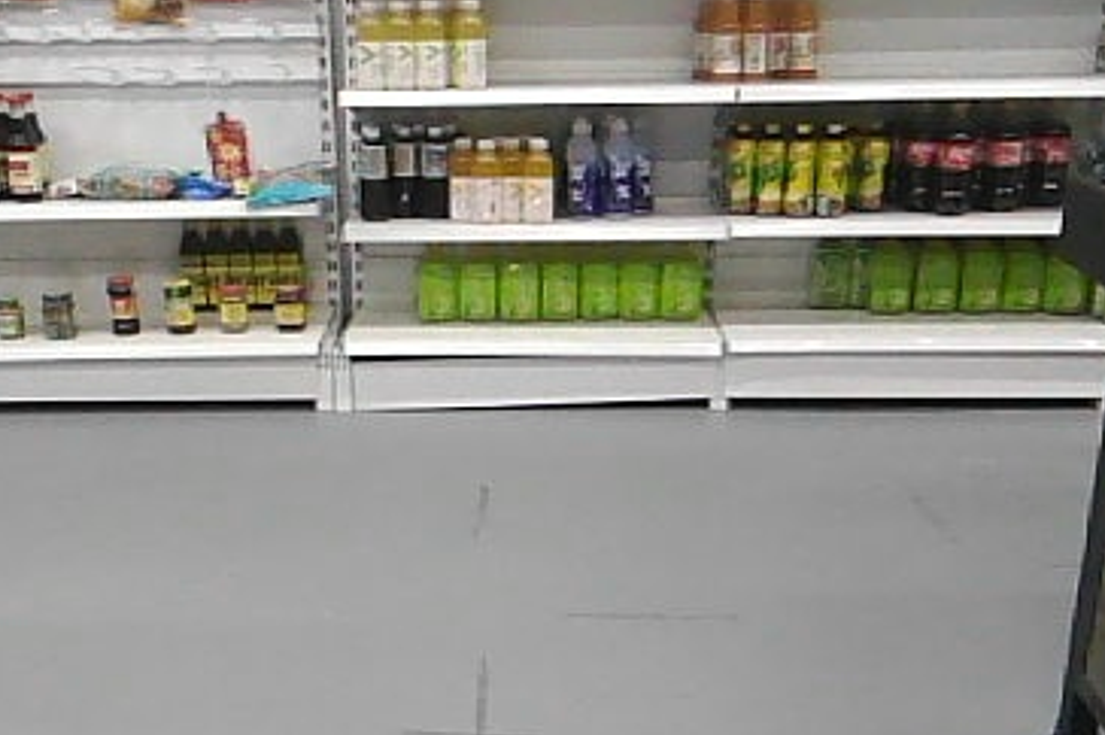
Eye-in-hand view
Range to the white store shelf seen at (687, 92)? 337.0 cm
